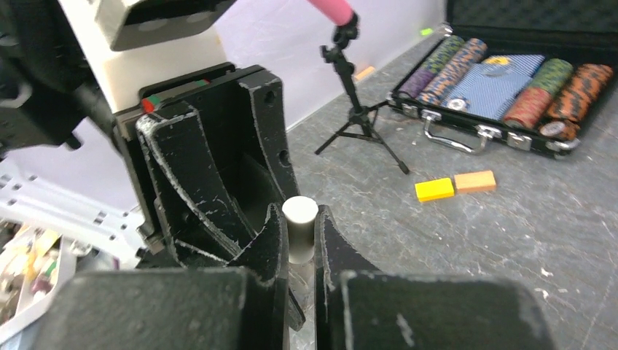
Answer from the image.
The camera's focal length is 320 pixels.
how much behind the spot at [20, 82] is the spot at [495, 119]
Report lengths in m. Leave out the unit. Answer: 0.301
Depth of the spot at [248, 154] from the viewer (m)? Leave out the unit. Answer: 0.169
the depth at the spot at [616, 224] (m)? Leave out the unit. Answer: 0.359
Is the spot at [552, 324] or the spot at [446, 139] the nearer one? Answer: spot at [552, 324]
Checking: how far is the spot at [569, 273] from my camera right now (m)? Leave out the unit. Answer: 0.347
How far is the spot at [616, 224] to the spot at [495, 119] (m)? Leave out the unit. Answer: 0.199
